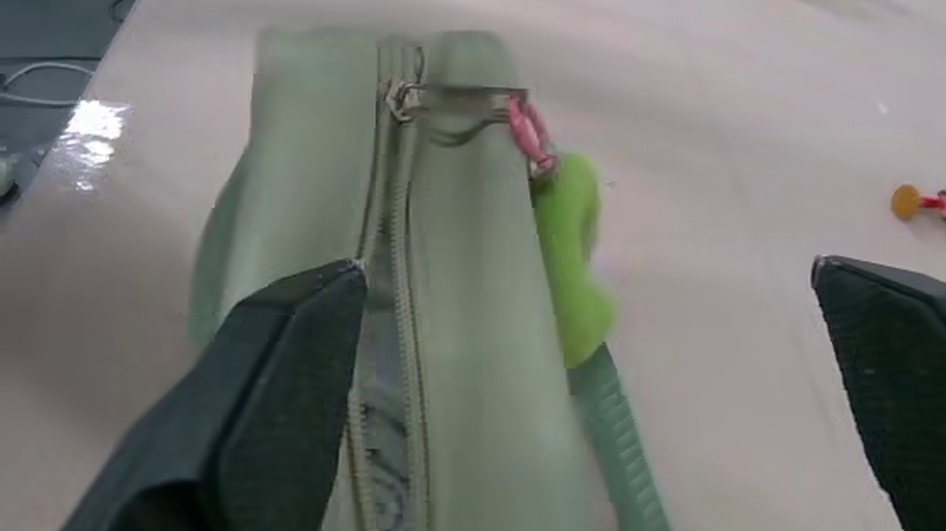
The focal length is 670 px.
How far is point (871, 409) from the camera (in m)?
0.09
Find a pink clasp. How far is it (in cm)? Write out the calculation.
Location: (527, 128)
Edge pixels: (513, 98), (548, 172)
Size in the image = sqrt((548 - 513)^2 + (172 - 98)^2) = 82 px
True size ≈ 2.2 cm
Depth = focal length * true size / size in the image = 670 * 2.2 / 82 = 18.0 cm
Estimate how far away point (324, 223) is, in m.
0.16
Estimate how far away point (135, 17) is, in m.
0.39
